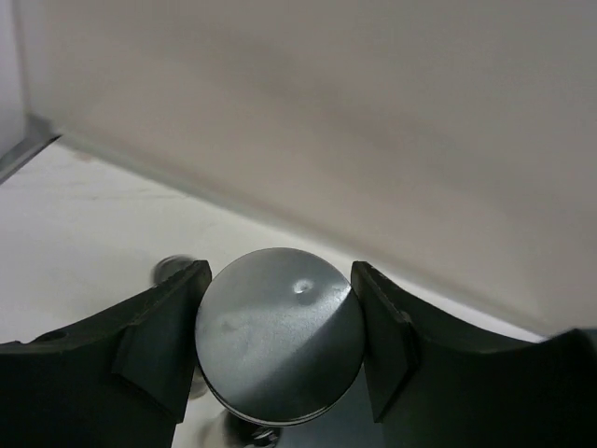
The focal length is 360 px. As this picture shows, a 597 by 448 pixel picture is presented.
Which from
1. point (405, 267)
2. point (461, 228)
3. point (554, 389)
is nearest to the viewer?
point (554, 389)

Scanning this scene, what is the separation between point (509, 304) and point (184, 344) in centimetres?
84.7

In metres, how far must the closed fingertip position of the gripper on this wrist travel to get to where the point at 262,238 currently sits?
0.502

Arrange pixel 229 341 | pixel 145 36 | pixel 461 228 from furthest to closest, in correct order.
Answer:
pixel 461 228
pixel 145 36
pixel 229 341

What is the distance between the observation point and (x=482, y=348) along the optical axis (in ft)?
0.195

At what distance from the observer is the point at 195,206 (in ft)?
2.088

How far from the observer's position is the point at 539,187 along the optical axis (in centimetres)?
55.8

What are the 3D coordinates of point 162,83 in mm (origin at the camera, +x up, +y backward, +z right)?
(220, -545, -195)

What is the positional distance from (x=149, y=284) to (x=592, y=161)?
65.4 cm

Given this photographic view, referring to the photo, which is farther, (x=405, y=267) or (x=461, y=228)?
(x=405, y=267)

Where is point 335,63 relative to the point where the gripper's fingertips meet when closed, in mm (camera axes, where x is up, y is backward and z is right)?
(236, -328, 62)

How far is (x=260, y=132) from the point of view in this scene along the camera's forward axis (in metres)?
0.577

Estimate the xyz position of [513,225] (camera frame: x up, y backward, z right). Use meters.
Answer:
(0.007, -0.622, 0.383)

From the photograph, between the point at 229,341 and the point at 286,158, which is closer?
the point at 229,341

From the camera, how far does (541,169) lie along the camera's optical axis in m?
0.536

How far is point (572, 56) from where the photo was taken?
423 millimetres

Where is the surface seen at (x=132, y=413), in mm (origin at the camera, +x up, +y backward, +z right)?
(-42, -82, -36)

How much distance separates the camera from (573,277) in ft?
2.259

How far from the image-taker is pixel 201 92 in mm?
545

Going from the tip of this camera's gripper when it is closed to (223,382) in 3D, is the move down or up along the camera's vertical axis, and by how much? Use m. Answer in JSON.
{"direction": "down", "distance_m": 0.029}

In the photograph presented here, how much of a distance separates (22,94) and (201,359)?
0.689 meters

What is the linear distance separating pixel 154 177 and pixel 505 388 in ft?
2.176

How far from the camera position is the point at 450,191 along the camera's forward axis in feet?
1.949

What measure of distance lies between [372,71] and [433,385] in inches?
18.97

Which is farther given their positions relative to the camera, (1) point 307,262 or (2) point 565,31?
(2) point 565,31

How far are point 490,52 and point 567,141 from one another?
0.180 m

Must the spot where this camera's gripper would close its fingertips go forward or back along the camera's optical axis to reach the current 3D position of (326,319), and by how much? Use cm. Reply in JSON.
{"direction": "back", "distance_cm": 3.3}
